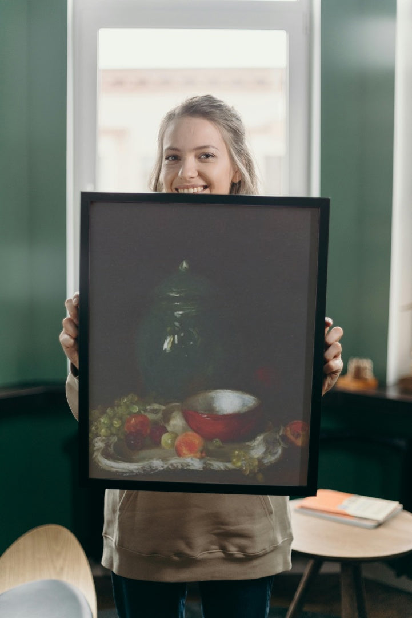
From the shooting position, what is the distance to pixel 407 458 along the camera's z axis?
2262 mm

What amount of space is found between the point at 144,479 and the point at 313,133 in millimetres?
1961

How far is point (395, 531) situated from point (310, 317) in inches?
43.7

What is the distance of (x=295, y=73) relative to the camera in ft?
8.23

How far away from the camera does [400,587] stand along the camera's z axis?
2.38 m

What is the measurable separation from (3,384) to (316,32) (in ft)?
6.28

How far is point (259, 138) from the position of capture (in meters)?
2.58

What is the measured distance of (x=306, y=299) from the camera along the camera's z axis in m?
0.92

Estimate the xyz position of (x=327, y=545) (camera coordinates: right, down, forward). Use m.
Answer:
(0.34, 0.65, 1.65)

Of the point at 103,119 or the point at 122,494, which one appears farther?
the point at 103,119

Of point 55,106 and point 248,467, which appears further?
point 55,106

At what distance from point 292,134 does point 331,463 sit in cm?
140

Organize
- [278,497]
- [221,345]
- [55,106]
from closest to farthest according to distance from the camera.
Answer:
[221,345]
[278,497]
[55,106]

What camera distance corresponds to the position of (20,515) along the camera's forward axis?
7.91ft

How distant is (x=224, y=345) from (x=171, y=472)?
0.70 ft

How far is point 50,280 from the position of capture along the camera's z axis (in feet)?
8.13

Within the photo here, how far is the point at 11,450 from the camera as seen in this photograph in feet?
7.76

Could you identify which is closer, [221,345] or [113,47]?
[221,345]

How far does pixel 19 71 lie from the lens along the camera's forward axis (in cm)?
241

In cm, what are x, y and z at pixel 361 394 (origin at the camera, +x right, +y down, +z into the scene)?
(61, 34, 236)

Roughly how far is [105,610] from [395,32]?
99.8 inches

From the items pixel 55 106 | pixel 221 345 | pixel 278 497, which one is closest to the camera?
pixel 221 345

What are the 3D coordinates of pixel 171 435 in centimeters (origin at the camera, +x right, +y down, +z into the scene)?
(-5, 20, 94)
